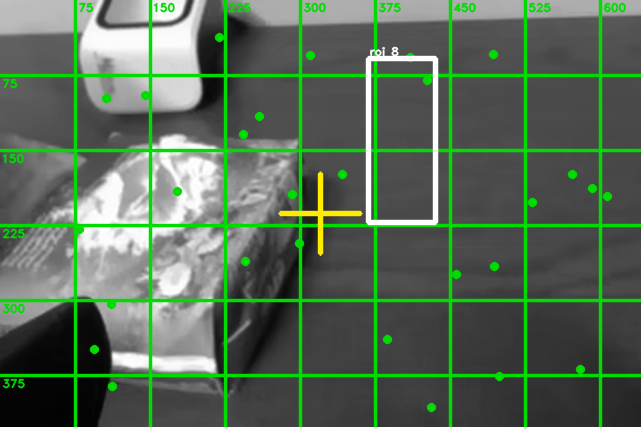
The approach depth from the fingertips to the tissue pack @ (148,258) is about 0.145 metres.
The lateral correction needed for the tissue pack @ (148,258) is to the left.
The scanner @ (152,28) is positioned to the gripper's left.
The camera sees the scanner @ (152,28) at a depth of 0.456 metres.
